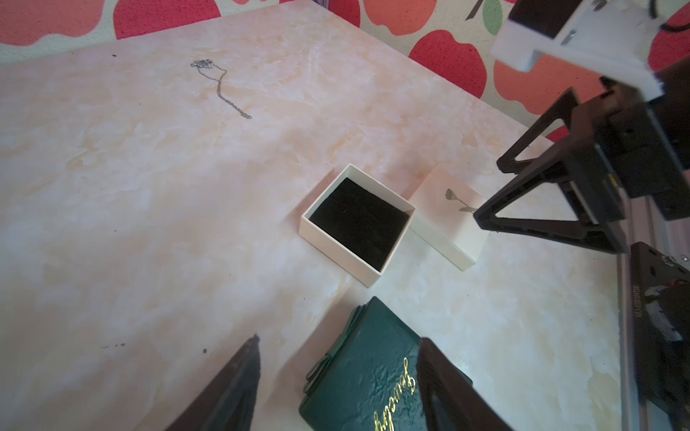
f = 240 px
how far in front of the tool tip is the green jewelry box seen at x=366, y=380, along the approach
approximately 29 mm
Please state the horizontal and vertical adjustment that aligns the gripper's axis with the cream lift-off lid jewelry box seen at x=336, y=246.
left: 4 mm, down: 36 mm
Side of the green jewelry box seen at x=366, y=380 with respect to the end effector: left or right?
right
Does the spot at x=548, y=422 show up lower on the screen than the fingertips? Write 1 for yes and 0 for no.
1
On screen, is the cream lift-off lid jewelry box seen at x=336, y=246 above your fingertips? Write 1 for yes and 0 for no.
1
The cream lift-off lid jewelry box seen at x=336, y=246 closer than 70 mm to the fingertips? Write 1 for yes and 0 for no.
0
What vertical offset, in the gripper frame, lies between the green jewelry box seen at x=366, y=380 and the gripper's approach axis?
down: 73 mm
